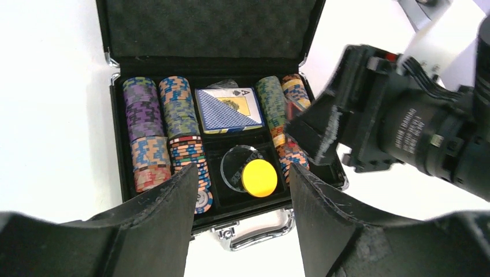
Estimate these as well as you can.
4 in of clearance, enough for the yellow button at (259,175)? Yes.
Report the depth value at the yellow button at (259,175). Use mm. 327
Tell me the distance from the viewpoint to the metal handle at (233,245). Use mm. 304
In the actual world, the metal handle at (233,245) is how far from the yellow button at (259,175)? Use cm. 9.2
